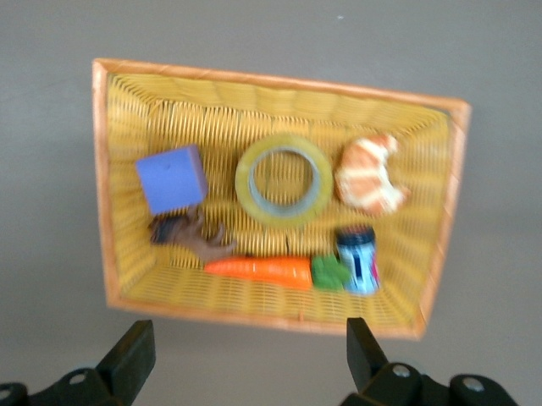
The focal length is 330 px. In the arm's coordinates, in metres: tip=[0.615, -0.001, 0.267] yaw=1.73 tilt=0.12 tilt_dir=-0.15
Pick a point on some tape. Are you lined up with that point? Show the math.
Tape: pixel (273, 215)
Where the gripper would land: (269, 208)
Error right in the picture ≈ 0.006 m
Error up in the picture ≈ -0.006 m
Picture right, in the arm's axes = (cos(yaw), sin(yaw)) = (cos(1.73), sin(1.73)) = (-0.159, 0.987)
Picture up, in the arm's axes = (-sin(yaw), cos(yaw)) = (-0.987, -0.159)
Move = error right × picture right + error up × picture up = 0.006 × (-0.159, 0.987) + (-0.006) × (-0.987, -0.159) = (0.005, 0.007) m
Target = tip + move = (0.615, -0.001) + (0.005, 0.007) = (0.620, 0.006) m
Distance to move = √(0.005² + 0.007²) = 0.009 m
Lined up (within 0.02 m)? 0.009 < 0.02, so yes
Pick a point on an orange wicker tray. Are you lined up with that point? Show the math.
Orange wicker tray: pixel (153, 107)
Where the gripper would land: (269, 208)
Error right in the picture ≈ -0.138 m
Error up in the picture ≈ 0.121 m
Picture right, in the arm's axes = (cos(yaw), sin(yaw)) = (cos(1.73), sin(1.73)) = (-0.159, 0.987)
Picture up, in the arm's axes = (-sin(yaw), cos(yaw)) = (-0.987, -0.159)
Move = error right × picture right + error up × picture up = -0.138 × (-0.159, 0.987) + 0.121 × (-0.987, -0.159) = (-0.097, -0.155) m
Target = tip + move = (0.615, -0.001) + (-0.097, -0.155) = (0.518, -0.156) m
Distance to move = √((-0.097)² + (-0.155)²) = 0.183 m
Lined up (within 0.02 m)? 0.183 ≥ 0.02, so no
